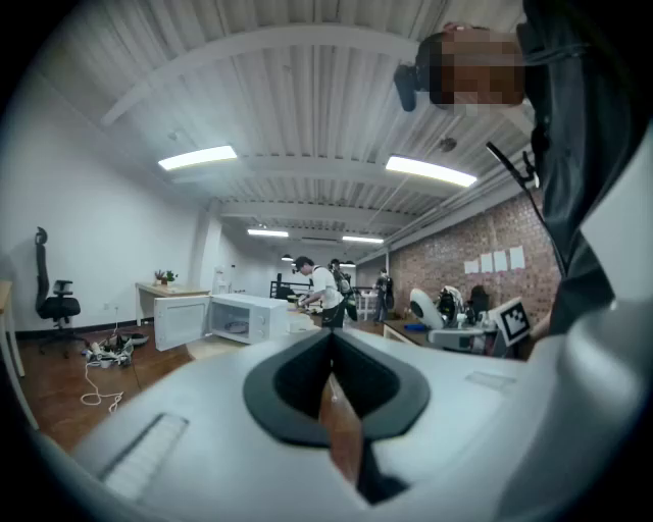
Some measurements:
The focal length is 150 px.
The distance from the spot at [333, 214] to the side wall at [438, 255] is 2.57 metres.
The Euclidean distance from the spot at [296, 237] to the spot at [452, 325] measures 4.67 metres.
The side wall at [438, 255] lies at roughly 2.99 metres from the camera.
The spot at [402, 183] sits 1.92 metres from the camera.
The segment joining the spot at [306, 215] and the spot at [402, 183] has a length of 2.22 metres.
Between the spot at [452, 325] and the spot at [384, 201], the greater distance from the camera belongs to the spot at [384, 201].
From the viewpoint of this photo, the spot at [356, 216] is 3.57 metres away.
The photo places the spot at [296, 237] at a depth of 5.02 metres.
